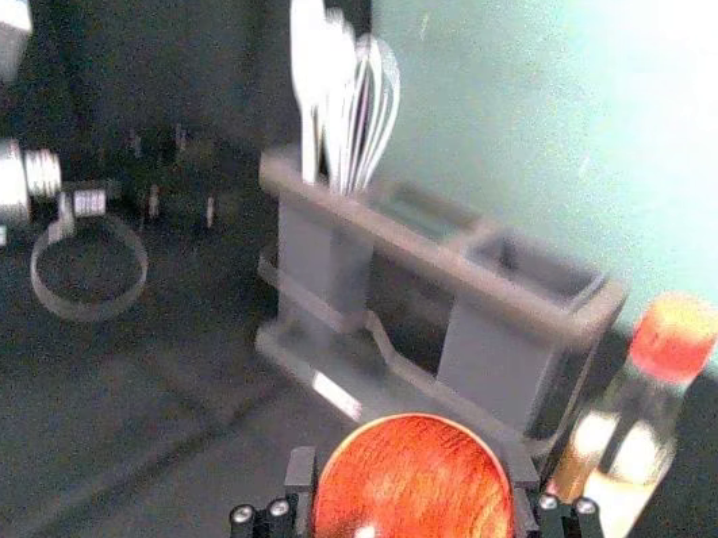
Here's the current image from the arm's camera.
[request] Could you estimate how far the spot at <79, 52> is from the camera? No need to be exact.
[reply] Seen from the camera, the spot at <79, 52> lies at a depth of 75cm.
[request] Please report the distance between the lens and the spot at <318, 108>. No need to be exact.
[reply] The distance from the camera to the spot at <318, 108> is 34cm.
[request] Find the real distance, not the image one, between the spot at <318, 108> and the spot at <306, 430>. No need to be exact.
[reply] The spot at <306, 430> lies at a distance from the spot at <318, 108> of about 22cm.
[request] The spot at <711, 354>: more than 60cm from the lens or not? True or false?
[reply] true
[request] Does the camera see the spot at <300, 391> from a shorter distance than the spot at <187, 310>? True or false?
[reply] true
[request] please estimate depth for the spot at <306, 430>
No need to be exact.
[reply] The distance from the camera to the spot at <306, 430> is 37cm.
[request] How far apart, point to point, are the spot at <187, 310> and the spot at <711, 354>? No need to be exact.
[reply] The real-world distance between the spot at <187, 310> and the spot at <711, 354> is approximately 72cm.
